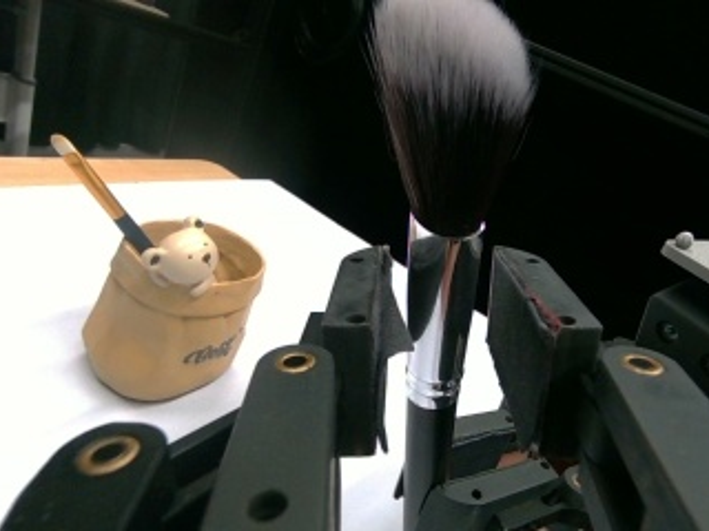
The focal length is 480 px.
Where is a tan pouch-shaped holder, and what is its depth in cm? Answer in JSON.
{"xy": [162, 335], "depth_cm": 23.7}
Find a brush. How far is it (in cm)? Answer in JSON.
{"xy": [448, 58], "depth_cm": 6.6}
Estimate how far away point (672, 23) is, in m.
0.837
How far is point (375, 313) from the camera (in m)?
0.086
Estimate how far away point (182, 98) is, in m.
1.399
